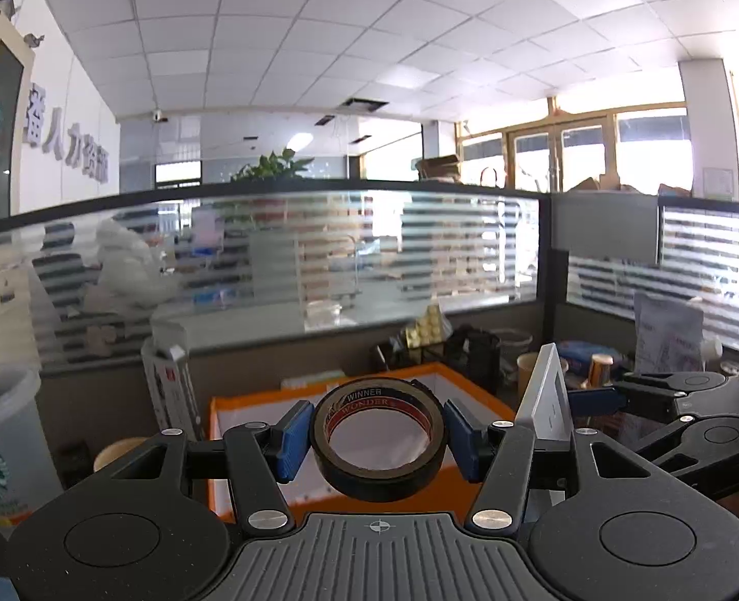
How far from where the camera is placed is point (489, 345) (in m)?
0.573

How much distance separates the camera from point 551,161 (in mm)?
4116

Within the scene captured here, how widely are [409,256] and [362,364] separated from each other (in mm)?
184

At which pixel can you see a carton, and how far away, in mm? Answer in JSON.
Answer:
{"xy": [170, 387], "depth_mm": 416}

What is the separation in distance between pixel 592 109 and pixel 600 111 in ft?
0.515

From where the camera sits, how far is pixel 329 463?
11.0 centimetres

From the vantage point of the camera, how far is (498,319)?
2.259 ft

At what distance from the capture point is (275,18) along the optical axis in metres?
2.261

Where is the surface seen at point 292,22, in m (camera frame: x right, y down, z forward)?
(-0.611, -2.165, 2.357)

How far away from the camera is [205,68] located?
2.956 metres

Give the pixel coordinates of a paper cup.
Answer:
[119,451]

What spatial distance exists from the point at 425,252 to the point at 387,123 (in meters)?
5.408

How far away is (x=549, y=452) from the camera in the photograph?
86mm

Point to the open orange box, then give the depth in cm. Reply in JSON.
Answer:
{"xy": [258, 405], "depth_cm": 41.1}

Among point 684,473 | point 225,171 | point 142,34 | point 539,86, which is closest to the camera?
point 684,473

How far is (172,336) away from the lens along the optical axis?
424 mm

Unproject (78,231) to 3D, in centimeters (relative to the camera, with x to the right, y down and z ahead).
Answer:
(-38.0, -9.4, 38.7)

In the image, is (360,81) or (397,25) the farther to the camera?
(360,81)

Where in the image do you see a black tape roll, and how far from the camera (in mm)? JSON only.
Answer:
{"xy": [379, 479], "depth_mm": 107}

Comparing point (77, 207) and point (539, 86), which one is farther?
point (539, 86)

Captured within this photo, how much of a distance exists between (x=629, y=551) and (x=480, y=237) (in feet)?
2.109
